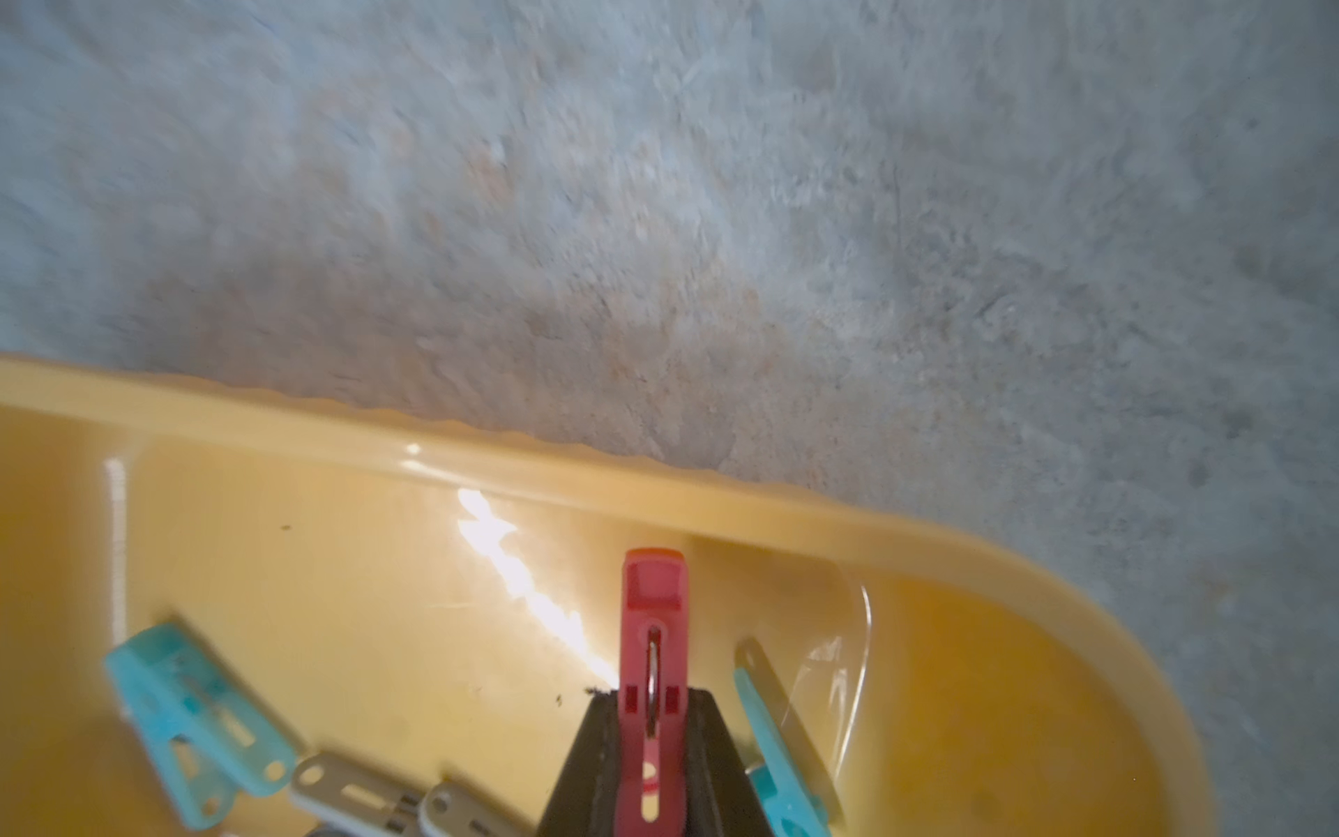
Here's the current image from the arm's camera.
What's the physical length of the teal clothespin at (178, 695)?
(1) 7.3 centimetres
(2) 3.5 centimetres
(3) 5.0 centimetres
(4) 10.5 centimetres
(3)
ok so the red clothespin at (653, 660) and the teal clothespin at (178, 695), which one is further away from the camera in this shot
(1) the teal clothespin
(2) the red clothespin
(1)
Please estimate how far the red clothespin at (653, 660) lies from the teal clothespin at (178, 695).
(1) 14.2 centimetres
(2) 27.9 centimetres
(1)
